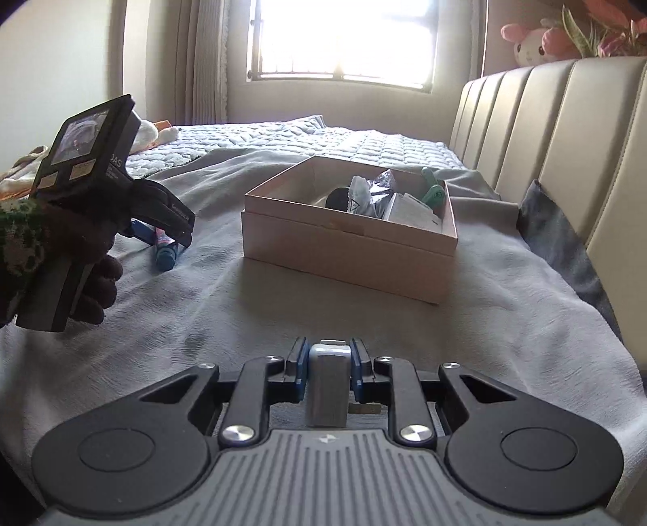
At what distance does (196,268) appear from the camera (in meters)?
0.290

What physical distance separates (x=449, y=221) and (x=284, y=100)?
2218mm

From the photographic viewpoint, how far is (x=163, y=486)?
0.037m

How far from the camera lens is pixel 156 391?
69 mm

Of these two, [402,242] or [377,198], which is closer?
[402,242]

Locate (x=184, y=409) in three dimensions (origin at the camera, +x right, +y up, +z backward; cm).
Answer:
(-3.4, -3.2, -6.0)

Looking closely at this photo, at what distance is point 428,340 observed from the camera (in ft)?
0.754

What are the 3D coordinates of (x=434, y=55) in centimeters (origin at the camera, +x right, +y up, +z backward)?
(75.3, 152.3, -162.1)

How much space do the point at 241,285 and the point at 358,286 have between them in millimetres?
109

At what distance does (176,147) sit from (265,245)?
0.841 metres

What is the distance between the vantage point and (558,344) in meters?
0.200

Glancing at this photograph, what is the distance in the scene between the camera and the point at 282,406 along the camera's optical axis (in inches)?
6.54

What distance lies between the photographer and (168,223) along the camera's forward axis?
211mm

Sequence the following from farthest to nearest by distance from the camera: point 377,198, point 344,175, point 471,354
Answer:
point 344,175
point 377,198
point 471,354

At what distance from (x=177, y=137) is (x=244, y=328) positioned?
1113mm

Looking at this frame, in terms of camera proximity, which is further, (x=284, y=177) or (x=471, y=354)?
(x=284, y=177)

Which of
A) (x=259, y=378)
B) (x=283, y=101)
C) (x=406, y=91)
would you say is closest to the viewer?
(x=259, y=378)

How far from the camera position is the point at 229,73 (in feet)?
6.453

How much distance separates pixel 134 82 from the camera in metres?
1.441

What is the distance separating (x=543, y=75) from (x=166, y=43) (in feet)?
8.520

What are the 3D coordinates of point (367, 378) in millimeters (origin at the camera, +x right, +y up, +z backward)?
(12, -33, -90)

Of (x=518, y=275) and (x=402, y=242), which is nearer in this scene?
(x=402, y=242)

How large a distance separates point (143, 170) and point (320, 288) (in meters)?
0.663
